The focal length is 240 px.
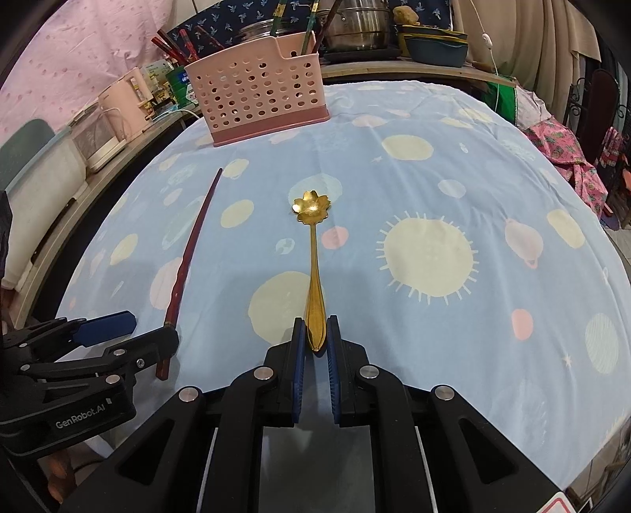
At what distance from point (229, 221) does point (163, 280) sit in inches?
3.05

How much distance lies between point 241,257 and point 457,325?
148 mm

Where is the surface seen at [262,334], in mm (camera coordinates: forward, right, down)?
(133, -31, 39)

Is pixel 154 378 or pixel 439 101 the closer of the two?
pixel 154 378

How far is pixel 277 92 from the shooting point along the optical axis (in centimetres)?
27.1

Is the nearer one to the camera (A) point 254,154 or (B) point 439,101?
(A) point 254,154

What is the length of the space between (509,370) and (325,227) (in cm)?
15.1

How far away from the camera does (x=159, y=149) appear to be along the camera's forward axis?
1.865 feet

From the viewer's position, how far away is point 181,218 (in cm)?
22.5

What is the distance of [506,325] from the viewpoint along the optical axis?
10.5 centimetres

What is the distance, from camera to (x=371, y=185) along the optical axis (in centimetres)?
19.3

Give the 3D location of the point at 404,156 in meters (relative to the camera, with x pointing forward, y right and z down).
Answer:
(0.210, 0.085, -0.105)

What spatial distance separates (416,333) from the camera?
4.59 inches

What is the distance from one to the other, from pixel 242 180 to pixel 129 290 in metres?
0.161

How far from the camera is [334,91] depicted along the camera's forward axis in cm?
41.8

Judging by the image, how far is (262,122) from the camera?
305mm

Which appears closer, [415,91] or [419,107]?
[419,107]

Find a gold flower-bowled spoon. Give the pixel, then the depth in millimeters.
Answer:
(314, 257), 157 millimeters
